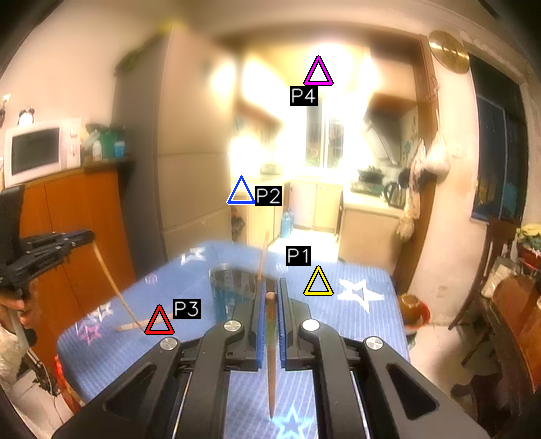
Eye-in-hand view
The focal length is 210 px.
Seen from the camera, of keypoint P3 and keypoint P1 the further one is keypoint P1.
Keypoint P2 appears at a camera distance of 1.83 m.
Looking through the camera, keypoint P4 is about 2.10 m away.
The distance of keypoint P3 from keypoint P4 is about 3.01 m.
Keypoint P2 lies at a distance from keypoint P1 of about 1.36 m.
